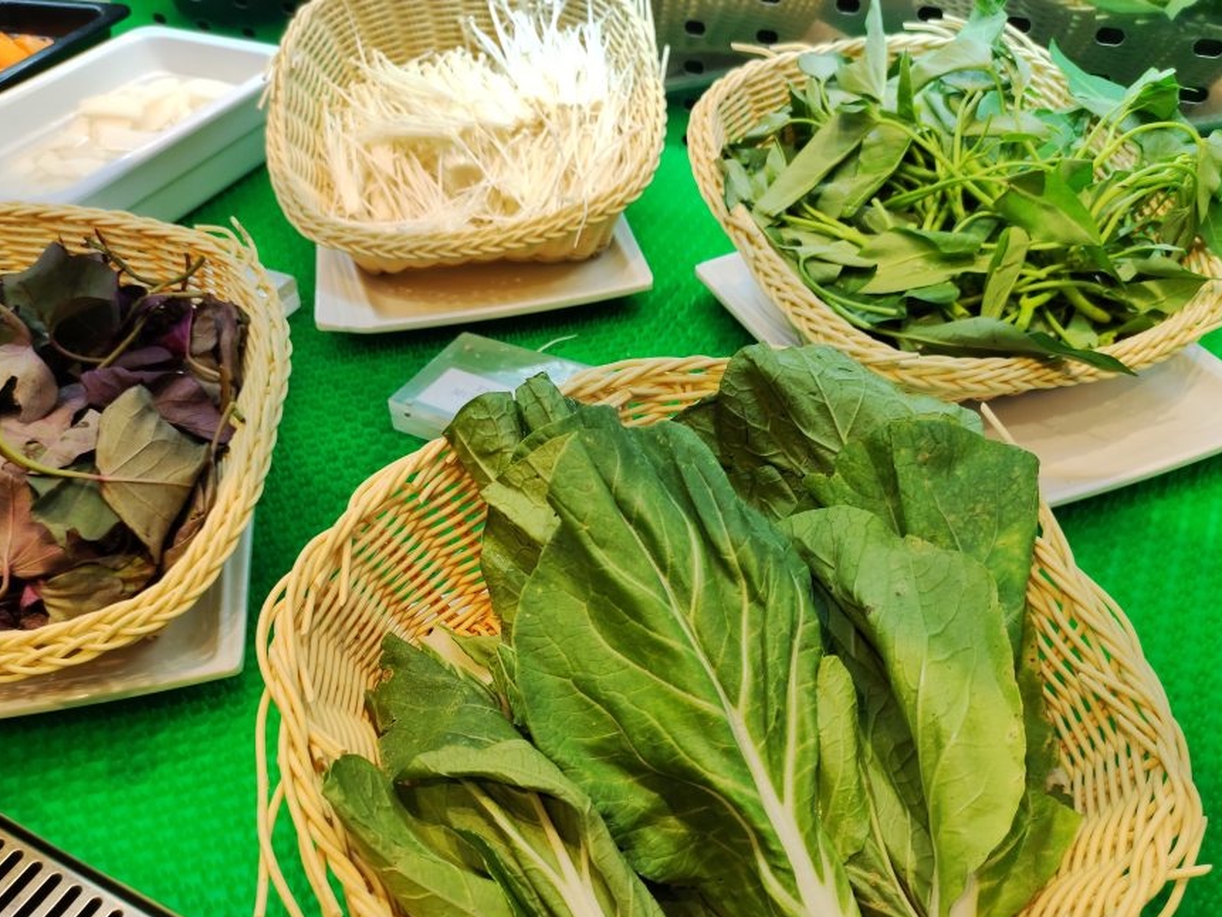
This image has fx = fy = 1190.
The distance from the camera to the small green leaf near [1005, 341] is 545 mm.
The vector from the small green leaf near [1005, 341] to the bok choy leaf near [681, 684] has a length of 258 mm.
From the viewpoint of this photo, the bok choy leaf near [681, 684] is 402 mm away.
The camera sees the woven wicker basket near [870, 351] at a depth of 551 mm.
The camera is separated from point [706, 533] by 423 mm.
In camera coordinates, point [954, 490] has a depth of 449 mm.
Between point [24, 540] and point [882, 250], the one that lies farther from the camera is point [882, 250].
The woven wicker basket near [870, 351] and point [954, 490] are 123 mm apart.
